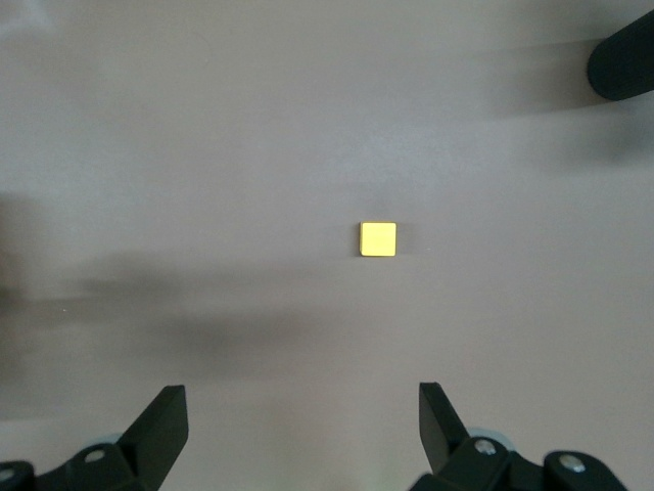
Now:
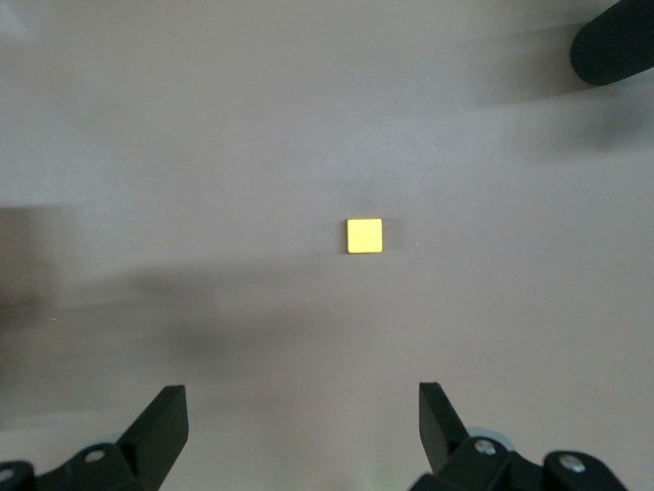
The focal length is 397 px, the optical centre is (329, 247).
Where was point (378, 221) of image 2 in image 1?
[393, 225]
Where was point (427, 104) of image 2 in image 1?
[444, 112]
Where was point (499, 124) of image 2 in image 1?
[514, 134]
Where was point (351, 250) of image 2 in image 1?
[364, 253]
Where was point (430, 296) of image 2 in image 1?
[440, 301]
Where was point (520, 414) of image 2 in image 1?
[524, 422]
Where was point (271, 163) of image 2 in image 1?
[288, 163]
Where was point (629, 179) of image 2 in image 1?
[640, 194]
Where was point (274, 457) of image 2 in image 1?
[278, 457]
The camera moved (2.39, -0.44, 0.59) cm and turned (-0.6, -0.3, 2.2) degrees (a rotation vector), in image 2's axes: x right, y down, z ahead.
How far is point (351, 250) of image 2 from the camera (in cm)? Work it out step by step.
Match in image 1: (364, 253)
Lens distortion: small
With the camera's turn undone = (364, 253) rotated by (0.6, 0.3, -2.2) degrees = (366, 247)
Disparity in x = 366 - 351 = 15 px
Pixels from centre = 366 - 329 = 37 px
Depth = (focal length · move right - pixels from centre · move ahead) / disparity = (397 · 2.39 - 37 · 0.59) / 15 = (948.83 - 21.83) / 15 = 927 / 15 = 61.8 cm
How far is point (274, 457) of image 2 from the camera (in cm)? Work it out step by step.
Match in image 1: (278, 457)
Lens distortion: small
With the camera's turn undone = (278, 457) rotated by (0.6, 0.3, -2.2) degrees = (288, 453)
Disparity in x = 288 - 274 = 14 px
Pixels from centre = 288 - 329 = -41 px
Depth = (focal length · move right - pixels from centre · move ahead) / disparity = (397 · 2.39 - (-41) · 0.59) / 14 = (948.83 - (-24.19)) / 14 = 973.02 / 14 = 69.5 cm
